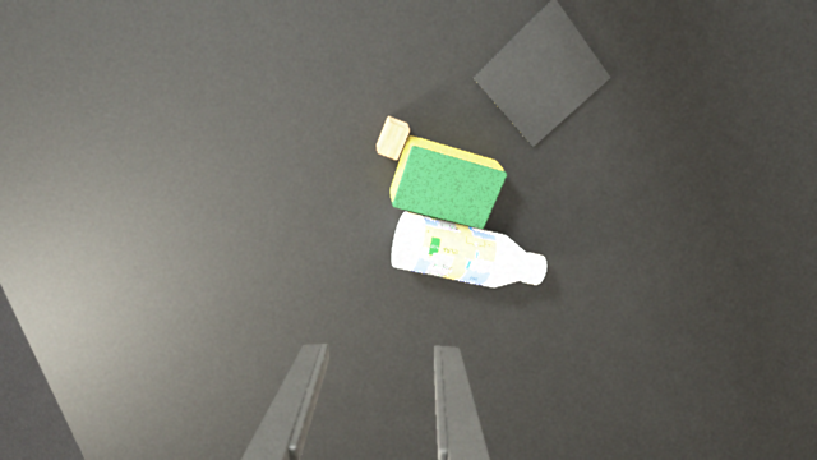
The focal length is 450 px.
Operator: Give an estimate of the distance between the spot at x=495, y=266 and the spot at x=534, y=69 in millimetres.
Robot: approximately 177 mm
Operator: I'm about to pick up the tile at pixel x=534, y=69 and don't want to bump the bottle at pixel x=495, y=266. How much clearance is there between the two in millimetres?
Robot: approximately 88 mm
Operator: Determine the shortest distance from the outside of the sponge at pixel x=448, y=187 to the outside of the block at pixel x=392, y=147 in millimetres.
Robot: approximately 5 mm
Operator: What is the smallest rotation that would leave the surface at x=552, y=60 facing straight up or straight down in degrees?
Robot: approximately 0°
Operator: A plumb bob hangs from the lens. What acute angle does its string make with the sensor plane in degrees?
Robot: approximately 62°
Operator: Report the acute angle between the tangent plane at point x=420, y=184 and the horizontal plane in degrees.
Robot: approximately 0°
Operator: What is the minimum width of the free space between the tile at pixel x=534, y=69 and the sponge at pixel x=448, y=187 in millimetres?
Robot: approximately 33 mm
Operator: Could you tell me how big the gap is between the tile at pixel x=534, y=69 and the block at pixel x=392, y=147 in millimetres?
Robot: approximately 69 mm
